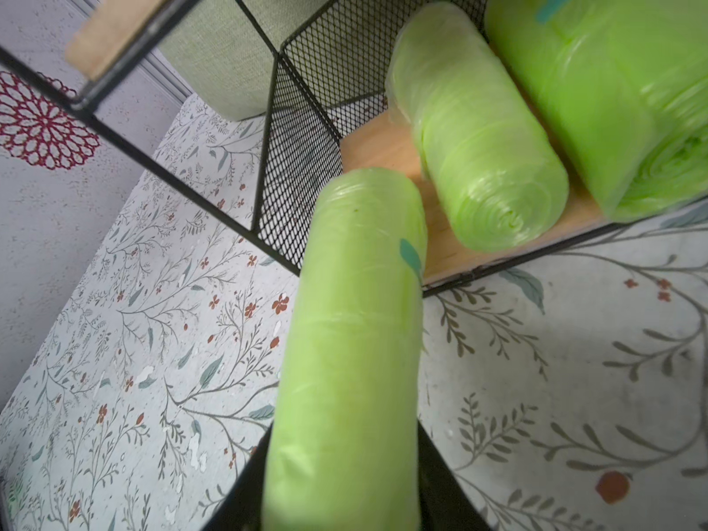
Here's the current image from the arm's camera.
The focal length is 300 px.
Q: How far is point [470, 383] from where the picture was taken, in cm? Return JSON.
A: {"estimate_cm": 15.1}
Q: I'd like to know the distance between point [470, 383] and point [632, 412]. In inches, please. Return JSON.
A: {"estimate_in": 2.3}
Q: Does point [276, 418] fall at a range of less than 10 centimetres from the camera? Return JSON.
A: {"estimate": true}
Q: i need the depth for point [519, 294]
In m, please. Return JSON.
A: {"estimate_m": 0.154}
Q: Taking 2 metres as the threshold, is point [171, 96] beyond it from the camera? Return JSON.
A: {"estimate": false}
